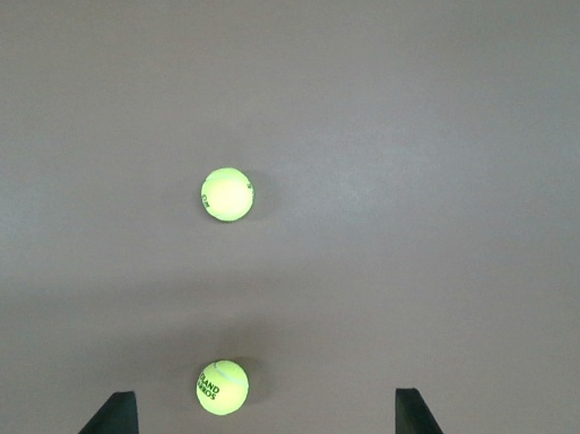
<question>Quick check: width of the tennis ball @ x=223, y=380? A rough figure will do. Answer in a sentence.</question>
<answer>That'd be about 65 mm.</answer>
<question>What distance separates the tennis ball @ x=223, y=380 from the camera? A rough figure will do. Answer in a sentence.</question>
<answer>The depth is 552 mm.</answer>
